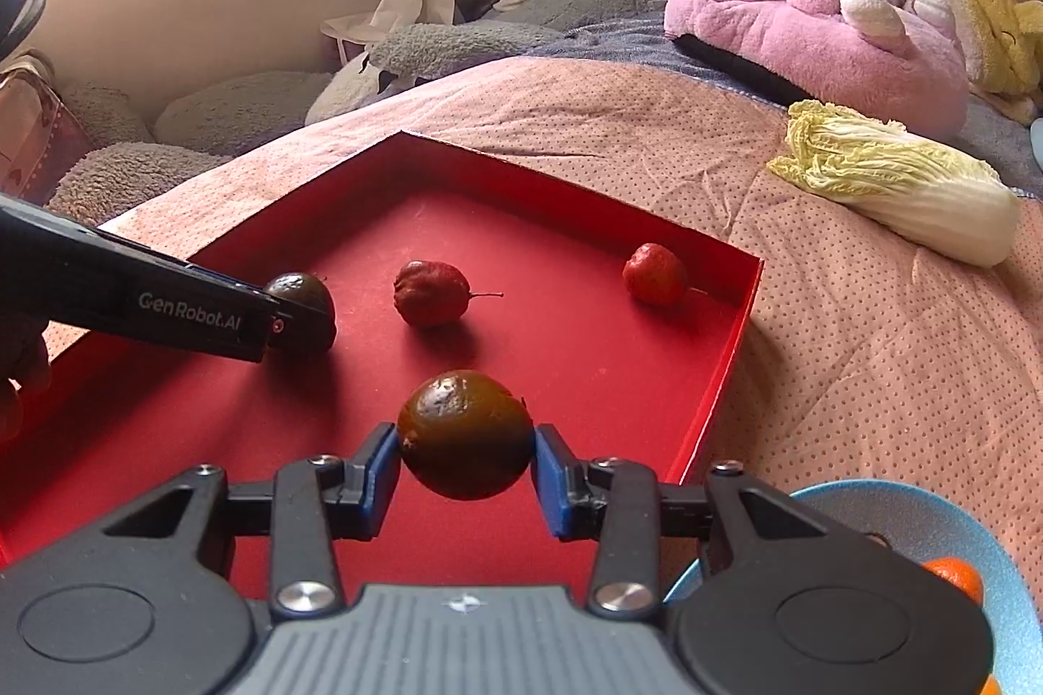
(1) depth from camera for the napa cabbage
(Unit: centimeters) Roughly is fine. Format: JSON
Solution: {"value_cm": 28}
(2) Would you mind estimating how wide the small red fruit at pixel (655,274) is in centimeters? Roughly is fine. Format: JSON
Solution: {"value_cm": 3}
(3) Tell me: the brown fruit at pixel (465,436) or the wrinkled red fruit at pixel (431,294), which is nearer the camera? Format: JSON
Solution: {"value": "brown fruit"}
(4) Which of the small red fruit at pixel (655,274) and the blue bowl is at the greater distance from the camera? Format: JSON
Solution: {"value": "small red fruit"}
